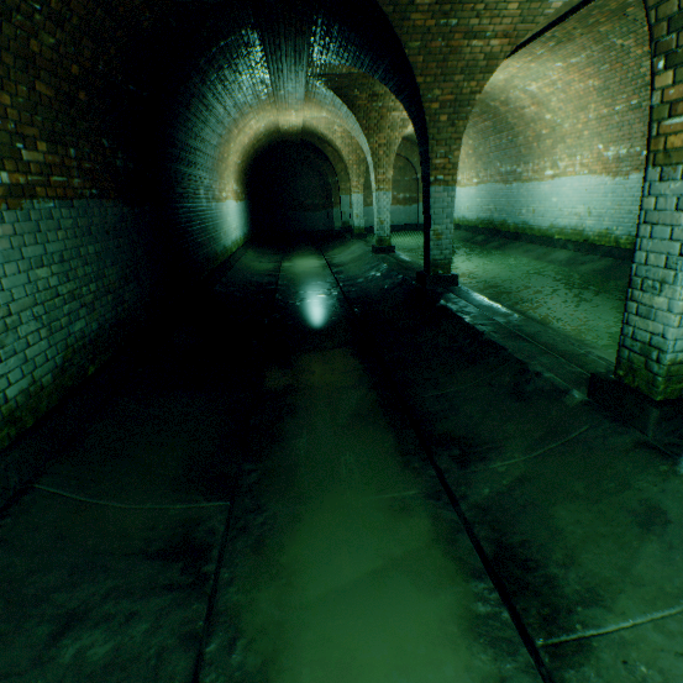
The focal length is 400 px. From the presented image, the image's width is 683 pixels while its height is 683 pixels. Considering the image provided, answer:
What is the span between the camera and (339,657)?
205cm

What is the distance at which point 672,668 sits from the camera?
5.80 ft

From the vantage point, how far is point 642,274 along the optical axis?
9.25 ft

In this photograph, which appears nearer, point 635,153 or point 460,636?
point 460,636

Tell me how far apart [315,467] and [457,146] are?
5920 millimetres

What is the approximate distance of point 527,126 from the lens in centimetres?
1157

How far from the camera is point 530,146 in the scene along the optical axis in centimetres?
1194

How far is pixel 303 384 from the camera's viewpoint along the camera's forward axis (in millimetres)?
5046

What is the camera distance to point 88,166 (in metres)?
4.14

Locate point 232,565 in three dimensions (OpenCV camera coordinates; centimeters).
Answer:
(-71, 146, 260)

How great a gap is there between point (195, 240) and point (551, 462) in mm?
7765

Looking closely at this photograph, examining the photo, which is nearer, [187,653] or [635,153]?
[187,653]

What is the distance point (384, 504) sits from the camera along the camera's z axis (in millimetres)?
3022

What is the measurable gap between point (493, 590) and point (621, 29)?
9.29 metres

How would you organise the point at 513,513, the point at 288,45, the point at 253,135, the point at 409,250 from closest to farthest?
the point at 513,513 → the point at 288,45 → the point at 253,135 → the point at 409,250

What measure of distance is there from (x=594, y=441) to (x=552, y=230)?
10409 mm

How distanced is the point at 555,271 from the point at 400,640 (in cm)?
987

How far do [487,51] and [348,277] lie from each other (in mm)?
5935

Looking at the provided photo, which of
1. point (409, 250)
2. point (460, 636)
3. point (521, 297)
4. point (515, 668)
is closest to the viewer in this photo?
point (515, 668)

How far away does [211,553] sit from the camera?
2542mm

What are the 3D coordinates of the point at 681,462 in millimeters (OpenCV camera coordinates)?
(2186, 774, 2552)

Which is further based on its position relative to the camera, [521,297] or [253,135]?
[253,135]

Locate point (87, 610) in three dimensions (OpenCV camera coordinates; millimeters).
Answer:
(-1381, 1460, 2166)
